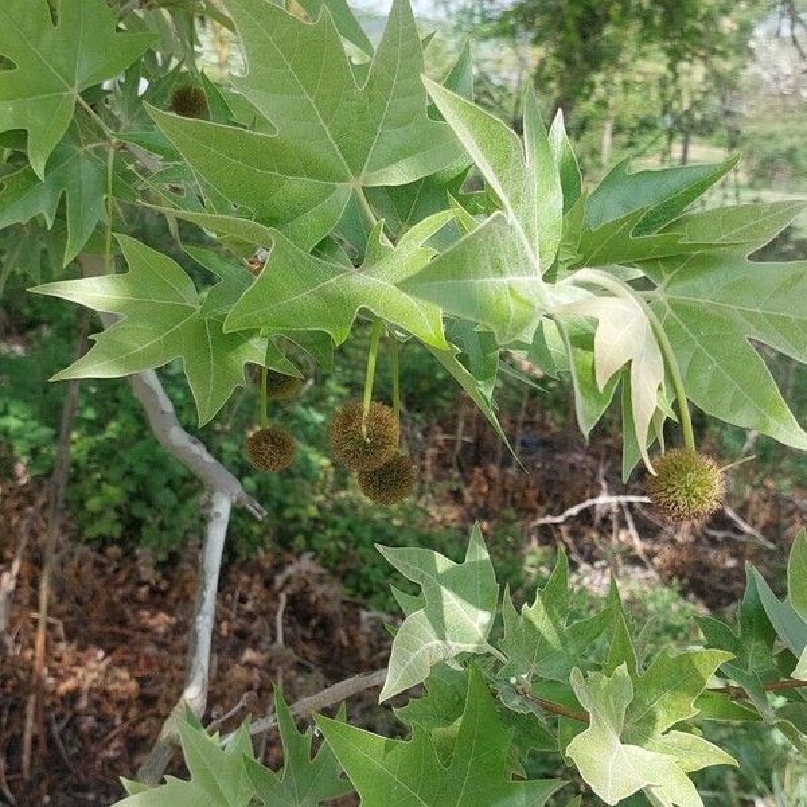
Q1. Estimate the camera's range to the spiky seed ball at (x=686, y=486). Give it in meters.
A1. around 0.560m

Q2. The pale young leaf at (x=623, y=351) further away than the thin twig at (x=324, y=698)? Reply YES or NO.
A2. NO

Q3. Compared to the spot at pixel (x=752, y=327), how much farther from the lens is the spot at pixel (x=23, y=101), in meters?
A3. around 0.129m

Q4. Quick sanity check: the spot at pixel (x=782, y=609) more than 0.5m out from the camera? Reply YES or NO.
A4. YES

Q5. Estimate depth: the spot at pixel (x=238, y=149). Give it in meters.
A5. around 0.526m

